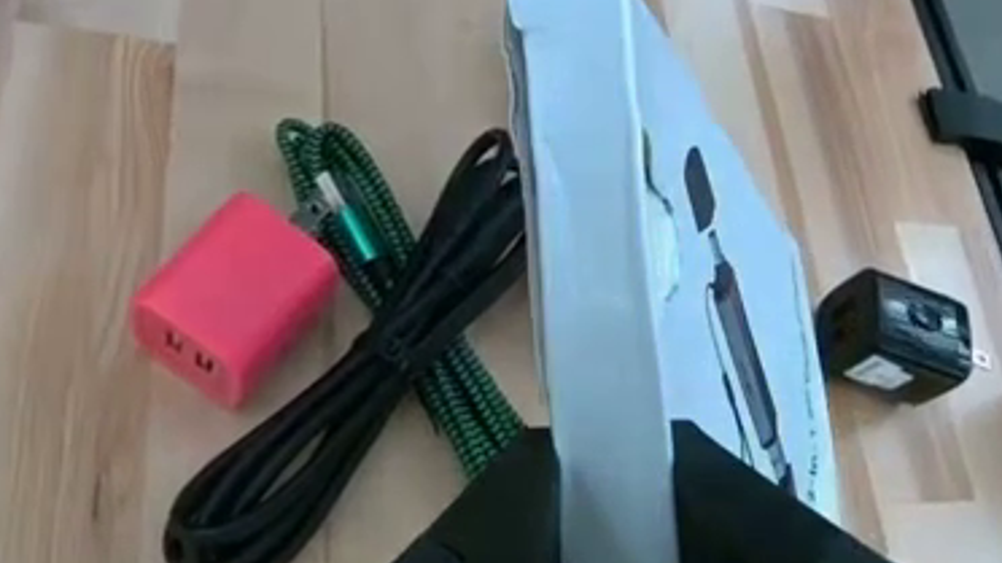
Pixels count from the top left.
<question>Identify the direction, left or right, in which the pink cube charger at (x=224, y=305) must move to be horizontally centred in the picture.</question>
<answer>right</answer>
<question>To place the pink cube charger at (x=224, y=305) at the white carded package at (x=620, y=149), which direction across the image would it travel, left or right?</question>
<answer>right</answer>
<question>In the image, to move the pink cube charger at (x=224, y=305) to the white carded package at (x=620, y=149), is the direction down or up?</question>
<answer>up</answer>
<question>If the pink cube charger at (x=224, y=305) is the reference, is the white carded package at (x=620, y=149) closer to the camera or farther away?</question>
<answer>closer</answer>
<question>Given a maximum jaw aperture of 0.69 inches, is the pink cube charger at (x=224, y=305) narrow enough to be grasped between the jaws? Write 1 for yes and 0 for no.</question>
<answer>0</answer>
